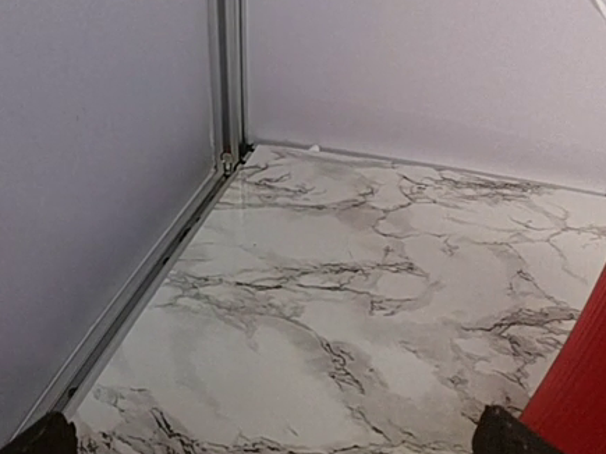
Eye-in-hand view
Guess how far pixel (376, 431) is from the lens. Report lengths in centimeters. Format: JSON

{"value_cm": 22.5}

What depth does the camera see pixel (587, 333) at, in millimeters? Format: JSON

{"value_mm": 149}

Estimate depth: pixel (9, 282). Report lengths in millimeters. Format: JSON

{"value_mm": 235}

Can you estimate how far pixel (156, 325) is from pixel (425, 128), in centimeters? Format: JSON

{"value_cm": 34.1}

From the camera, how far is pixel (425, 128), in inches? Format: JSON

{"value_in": 18.9}

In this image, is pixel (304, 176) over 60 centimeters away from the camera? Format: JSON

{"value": false}

